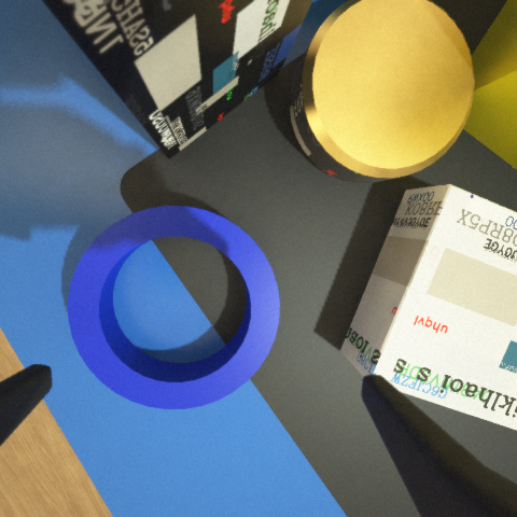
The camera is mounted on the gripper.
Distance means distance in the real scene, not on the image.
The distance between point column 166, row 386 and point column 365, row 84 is 176 millimeters.
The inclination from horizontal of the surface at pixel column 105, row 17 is 90 deg.
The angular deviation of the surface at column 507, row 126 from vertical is 0 deg.
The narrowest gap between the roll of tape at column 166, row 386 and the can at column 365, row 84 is 54 millimeters.
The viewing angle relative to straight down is 10 deg.
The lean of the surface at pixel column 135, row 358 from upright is 0 deg.
